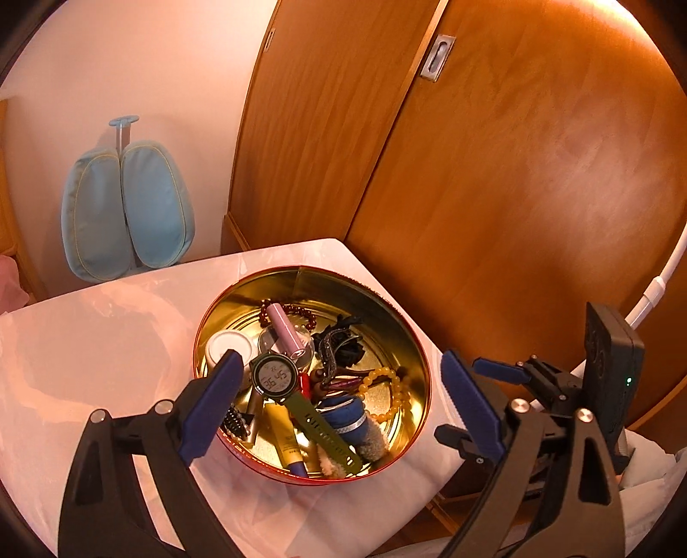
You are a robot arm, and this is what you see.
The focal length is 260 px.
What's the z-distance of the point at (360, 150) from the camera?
approx. 48cm
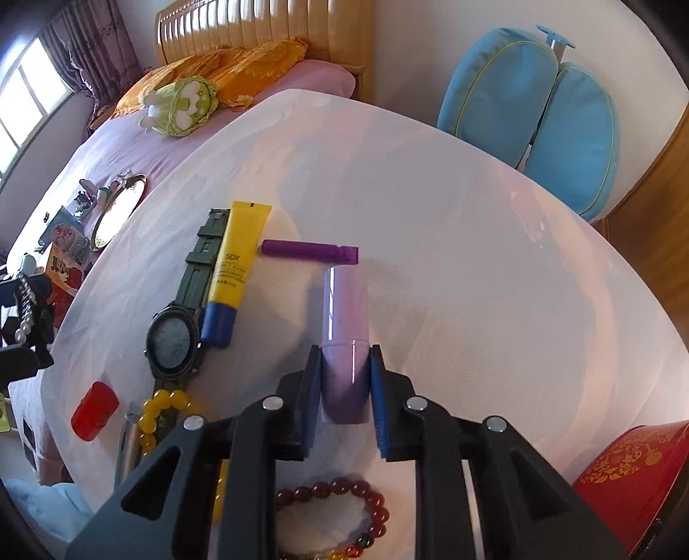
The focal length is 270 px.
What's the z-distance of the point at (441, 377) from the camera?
approx. 13cm
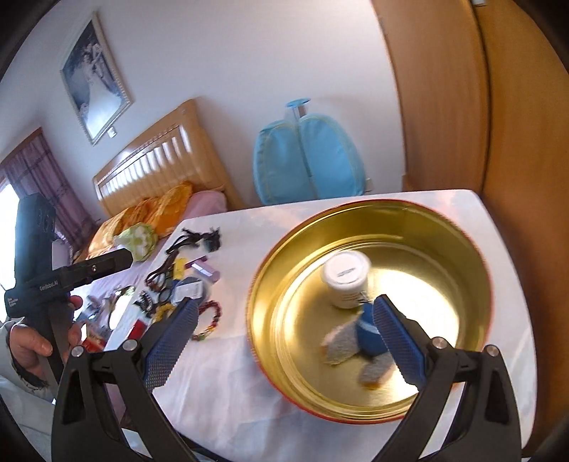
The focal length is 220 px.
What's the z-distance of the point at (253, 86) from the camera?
approx. 91cm
